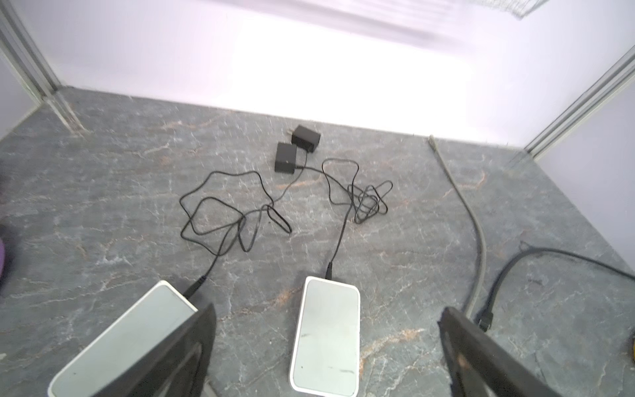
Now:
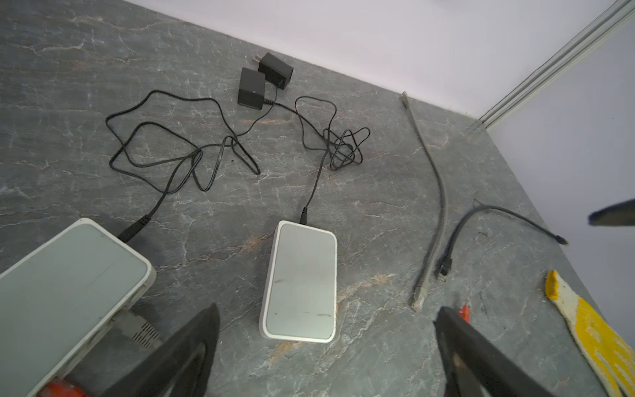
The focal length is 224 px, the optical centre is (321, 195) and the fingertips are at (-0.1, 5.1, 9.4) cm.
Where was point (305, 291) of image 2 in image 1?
[329, 346]
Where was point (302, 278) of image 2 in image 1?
[326, 332]
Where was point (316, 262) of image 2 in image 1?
[338, 316]
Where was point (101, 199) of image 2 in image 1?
[174, 262]
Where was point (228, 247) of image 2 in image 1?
[264, 301]
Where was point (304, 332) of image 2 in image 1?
[328, 387]
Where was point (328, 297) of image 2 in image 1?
[351, 353]
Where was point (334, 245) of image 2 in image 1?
[357, 299]
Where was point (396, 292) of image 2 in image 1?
[426, 350]
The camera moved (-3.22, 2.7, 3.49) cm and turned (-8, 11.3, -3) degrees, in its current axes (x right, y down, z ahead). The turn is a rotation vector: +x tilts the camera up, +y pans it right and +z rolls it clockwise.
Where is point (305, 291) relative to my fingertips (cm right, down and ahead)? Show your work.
Same point in image 1: (329, 346)
Lens distortion: small
Corrected for the turn = (329, 346) rotated by (8, -11.3, 3) degrees = (279, 305)
Disparity in x = 279 - 305 = -26 px
Pixels from centre = 279 - 321 = -42 px
Depth = (focal length * move right - pixels from centre * move ahead) / disparity = (224 * (-3.22) - (-42) * 3.49) / (-26) = (-721.28 - (-146.58)) / (-26) = -574.7 / (-26) = 22.1 cm
Right of the camera: about -1.6 cm
Down from the camera: about 8.9 cm
From the fingertips = (right, down, depth) - fingertips = (-1.6, 8.9, 22.1) - (-0.1, 5.1, 9.4) = (-1.5, 3.8, 12.7) cm
Between the fingers? no
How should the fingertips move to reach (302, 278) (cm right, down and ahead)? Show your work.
Same point in image 1: (326, 332)
Lens distortion: small
Corrected for the turn = (326, 332) rotated by (8, -11.3, 3) degrees = (277, 293)
Disparity in x = 277 - 302 = -25 px
Pixels from centre = 277 - 321 = -44 px
Depth = (focal length * move right - pixels from centre * move ahead) / disparity = (224 * (-3.22) - (-44) * 3.49) / (-25) = (-721.28 - (-153.56)) / (-25) = -567.72 / (-25) = 22.7 cm
Right of the camera: about -1.9 cm
Down from the camera: about 7.9 cm
From the fingertips = (right, down, depth) - fingertips = (-1.9, 7.9, 22.7) - (-0.1, 5.1, 9.4) = (-1.8, 2.8, 13.3) cm
Between the fingers? no
